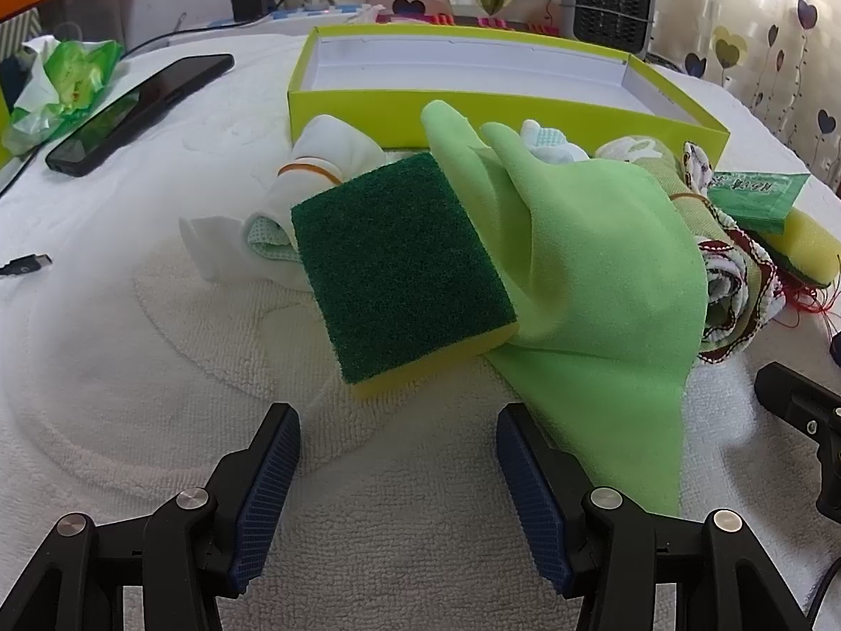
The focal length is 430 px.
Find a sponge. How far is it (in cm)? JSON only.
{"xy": [411, 298], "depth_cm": 10.6}
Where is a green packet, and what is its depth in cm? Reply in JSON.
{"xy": [759, 199], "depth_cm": 15.6}
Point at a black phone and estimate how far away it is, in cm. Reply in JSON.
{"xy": [125, 116], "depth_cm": 24.5}
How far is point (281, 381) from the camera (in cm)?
13.0
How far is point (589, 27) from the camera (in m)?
0.40
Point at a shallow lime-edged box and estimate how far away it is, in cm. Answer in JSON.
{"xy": [371, 78], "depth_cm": 28.4}
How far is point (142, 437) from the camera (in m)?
0.11
